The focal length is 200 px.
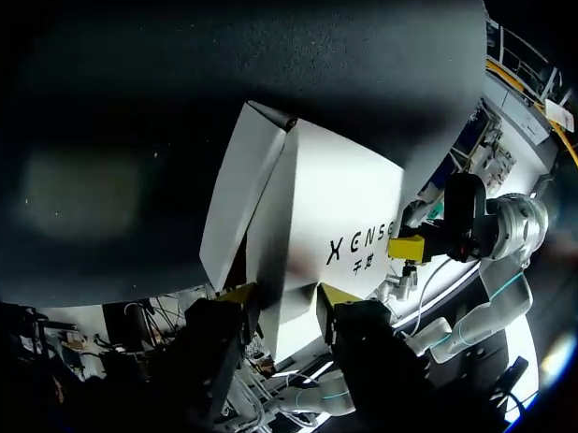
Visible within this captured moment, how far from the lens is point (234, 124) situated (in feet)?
0.33

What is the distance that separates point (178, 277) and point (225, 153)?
145 millimetres

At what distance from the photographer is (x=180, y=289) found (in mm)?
198

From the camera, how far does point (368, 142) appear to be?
18.7 centimetres

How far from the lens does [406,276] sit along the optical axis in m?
1.24

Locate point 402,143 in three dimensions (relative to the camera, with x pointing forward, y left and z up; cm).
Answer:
(23.6, -16.4, 10.4)

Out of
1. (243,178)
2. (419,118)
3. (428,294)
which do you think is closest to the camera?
(243,178)

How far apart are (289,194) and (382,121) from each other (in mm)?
154

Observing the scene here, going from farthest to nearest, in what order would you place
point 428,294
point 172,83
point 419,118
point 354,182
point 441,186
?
1. point 428,294
2. point 441,186
3. point 419,118
4. point 354,182
5. point 172,83

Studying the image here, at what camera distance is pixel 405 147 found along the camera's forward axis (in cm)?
25.1

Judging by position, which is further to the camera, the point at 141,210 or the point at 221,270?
the point at 221,270

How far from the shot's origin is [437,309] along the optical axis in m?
3.42

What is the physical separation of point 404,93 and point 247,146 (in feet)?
0.60

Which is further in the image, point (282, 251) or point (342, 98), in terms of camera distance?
point (342, 98)

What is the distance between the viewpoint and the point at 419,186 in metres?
0.53

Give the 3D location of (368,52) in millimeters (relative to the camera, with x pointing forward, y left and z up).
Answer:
(98, -58, 119)

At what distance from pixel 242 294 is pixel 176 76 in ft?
0.38

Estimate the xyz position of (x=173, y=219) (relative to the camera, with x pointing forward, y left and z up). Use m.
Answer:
(0.124, 0.082, -0.002)

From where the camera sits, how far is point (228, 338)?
2.51 inches

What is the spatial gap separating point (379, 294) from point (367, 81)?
154.1 centimetres

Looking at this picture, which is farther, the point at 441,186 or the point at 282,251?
the point at 441,186

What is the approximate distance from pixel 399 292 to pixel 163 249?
152.7 centimetres

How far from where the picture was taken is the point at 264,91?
0.307ft
